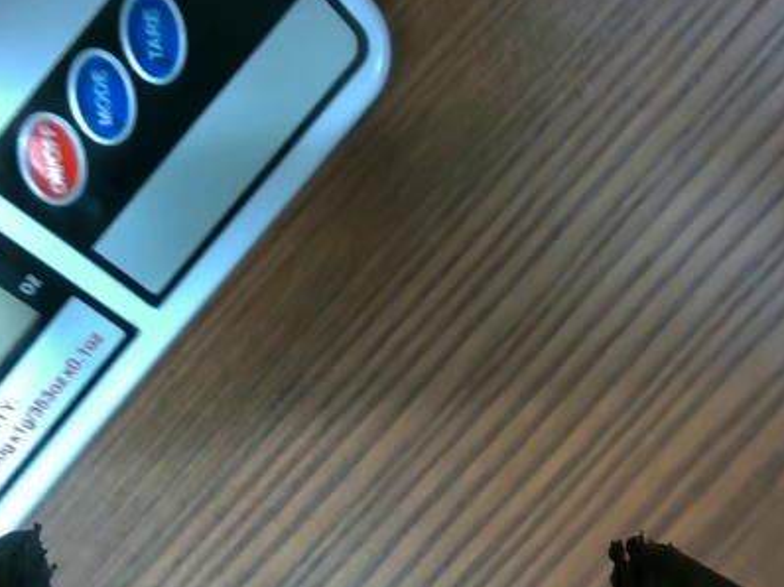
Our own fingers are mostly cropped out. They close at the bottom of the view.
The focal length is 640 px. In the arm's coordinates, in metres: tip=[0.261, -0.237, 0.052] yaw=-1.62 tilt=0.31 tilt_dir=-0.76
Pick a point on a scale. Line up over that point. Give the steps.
Scale: at (16, 156)
Where the gripper would land: (288, 423)
Gap right in the picture ≈ -0.051 m
Gap up in the picture ≈ 0.062 m
Picture right, in the arm's axes = (cos(yaw), sin(yaw)) = (cos(-1.62), sin(-1.62)) = (-0.049, -0.999)
Picture up, in the arm's axes = (-sin(yaw), cos(yaw)) = (0.999, -0.049)
Move = gap right * picture right + gap up * picture up = -0.051 * (-0.049, -0.999) + 0.062 * (0.999, -0.049) = (0.064, 0.048) m
New position = tip + move = (0.261, -0.237) + (0.064, 0.048) = (0.325, -0.189) m
Length of the move = sqrt(0.064^2 + 0.048^2) = 0.080 m
Lined up before moving (within 0.02 m)? 0.080 >= 0.02, so no
